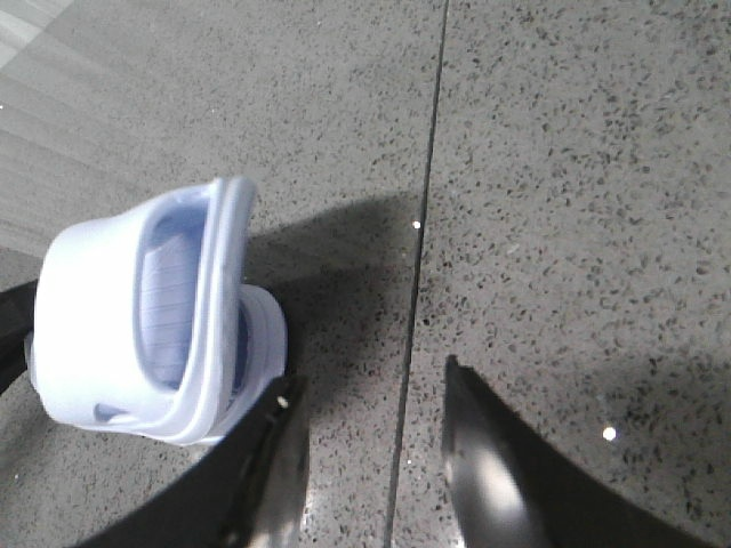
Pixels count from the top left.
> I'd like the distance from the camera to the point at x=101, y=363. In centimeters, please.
21.1 cm.
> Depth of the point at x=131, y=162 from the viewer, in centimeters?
46.9 cm.
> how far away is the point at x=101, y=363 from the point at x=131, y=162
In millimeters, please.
299 mm.
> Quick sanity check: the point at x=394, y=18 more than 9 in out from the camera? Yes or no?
Yes.
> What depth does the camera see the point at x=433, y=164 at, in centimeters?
25.1 cm.
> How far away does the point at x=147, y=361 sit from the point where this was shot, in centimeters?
20.4 cm.
